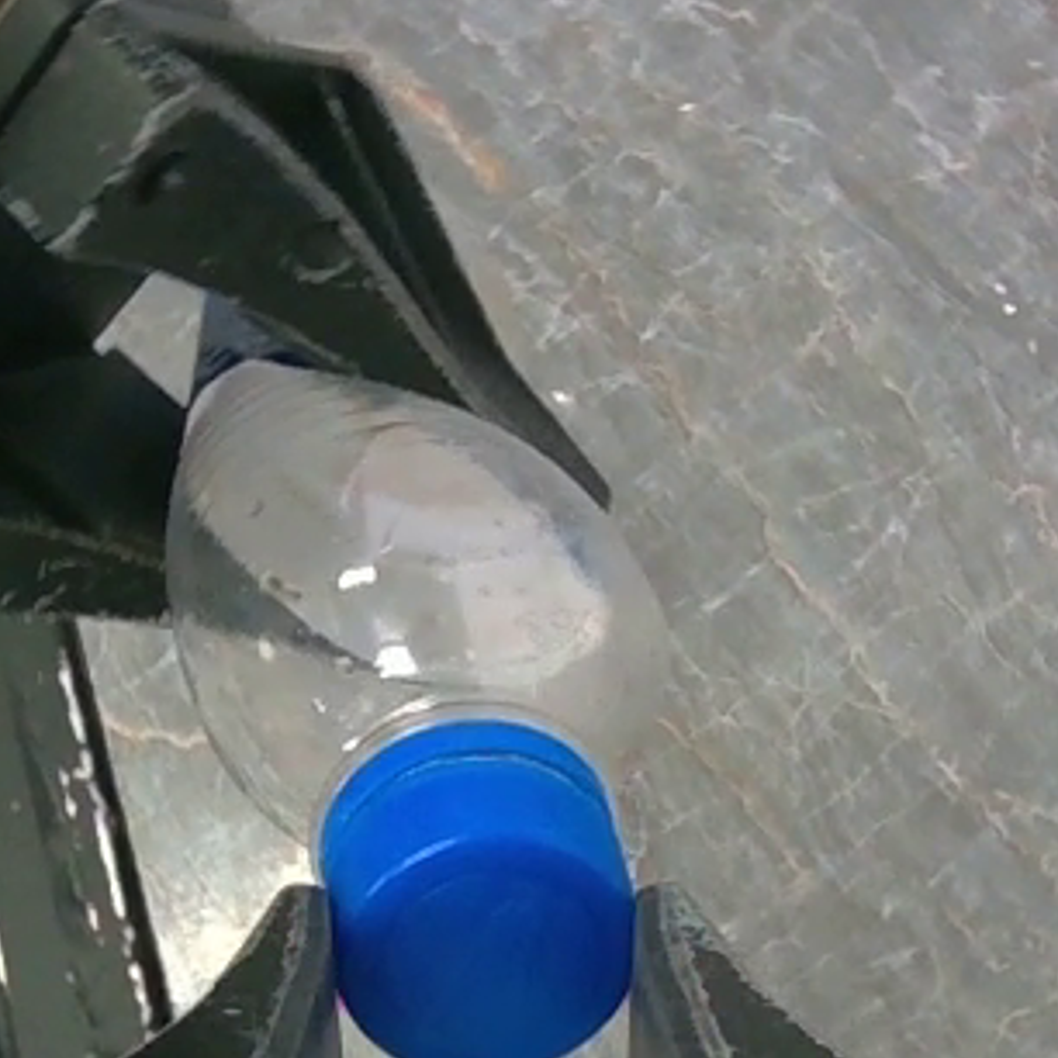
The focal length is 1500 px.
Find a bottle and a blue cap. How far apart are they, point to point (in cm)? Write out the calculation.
Bottle: at (423, 637), depth ≈ 17.7 cm
Blue cap: at (471, 862), depth ≈ 13.4 cm
Difference in the image plane ≈ 2.4 cm
Depth difference = 17.7 - 13.4 = 4.3 cm
Total distance = √(difference in the image plane² + depth difference²) = √(2.4² + 4.3²) = 4.9 cm
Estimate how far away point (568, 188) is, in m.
0.465
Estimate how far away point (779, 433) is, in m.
0.430
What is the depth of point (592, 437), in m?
0.439
